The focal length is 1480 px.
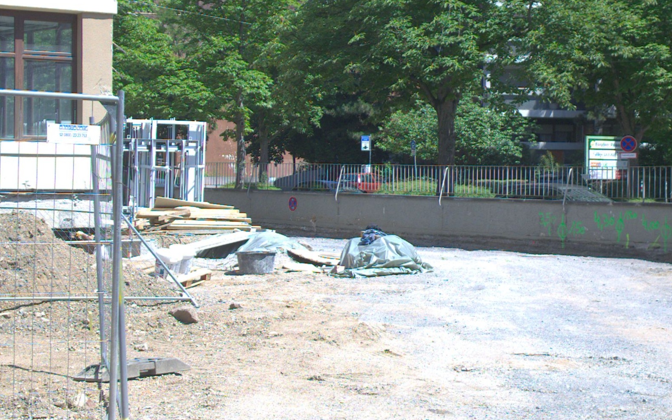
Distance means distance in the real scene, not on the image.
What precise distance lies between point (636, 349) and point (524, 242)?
1874 cm

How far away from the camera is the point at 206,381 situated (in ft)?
36.3

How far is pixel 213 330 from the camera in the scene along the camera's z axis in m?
15.5

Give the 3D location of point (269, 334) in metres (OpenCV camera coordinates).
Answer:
(-0.66, 1.24, 14.72)

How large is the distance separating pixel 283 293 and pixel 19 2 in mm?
11120

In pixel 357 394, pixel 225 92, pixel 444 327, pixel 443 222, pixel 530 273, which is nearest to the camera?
pixel 357 394

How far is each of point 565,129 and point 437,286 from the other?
5827 centimetres

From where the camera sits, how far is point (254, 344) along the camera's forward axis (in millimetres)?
13963

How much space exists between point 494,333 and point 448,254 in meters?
14.6

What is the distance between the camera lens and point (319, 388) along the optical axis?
11.0 m

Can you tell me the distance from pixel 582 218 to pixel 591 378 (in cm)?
1942

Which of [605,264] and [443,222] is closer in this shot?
[605,264]

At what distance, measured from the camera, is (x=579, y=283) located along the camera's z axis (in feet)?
75.5

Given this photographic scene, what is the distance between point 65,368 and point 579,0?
89.3 ft

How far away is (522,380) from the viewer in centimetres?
1236

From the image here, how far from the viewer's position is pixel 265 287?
20874 mm

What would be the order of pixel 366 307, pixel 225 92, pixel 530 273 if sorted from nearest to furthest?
pixel 366 307, pixel 530 273, pixel 225 92

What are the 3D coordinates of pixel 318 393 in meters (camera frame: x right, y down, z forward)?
(-0.12, 1.33, 10.76)

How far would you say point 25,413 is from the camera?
31.9 feet

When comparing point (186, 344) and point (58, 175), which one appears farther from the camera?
point (58, 175)

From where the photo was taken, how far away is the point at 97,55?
96.2ft

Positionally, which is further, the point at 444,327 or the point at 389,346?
the point at 444,327

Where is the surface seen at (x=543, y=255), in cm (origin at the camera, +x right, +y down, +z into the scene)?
(405, 87, 2885)
